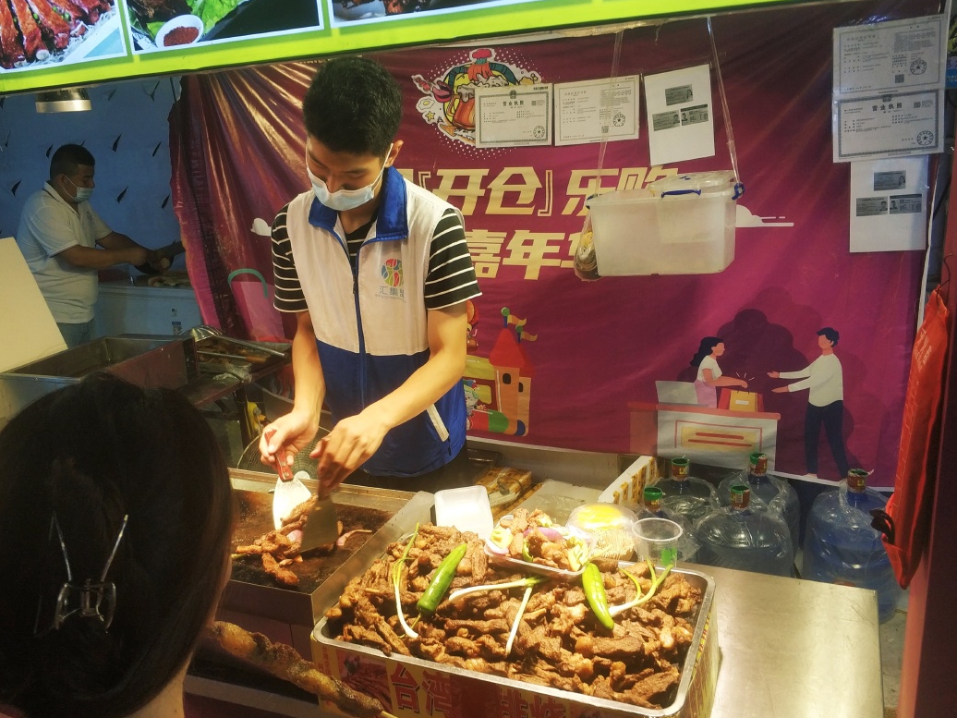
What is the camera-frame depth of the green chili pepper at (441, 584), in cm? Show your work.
Edges: (462, 543), (423, 615)
True size across the line of sight ~ 12.7 cm
Apparent size = sqrt((462 - 423)**2 + (615 - 543)**2) = 82 px
Focal length ~ 860 px
Depth = focal length * true size / apparent size = 860 * 12.7 / 82 = 133.2 cm
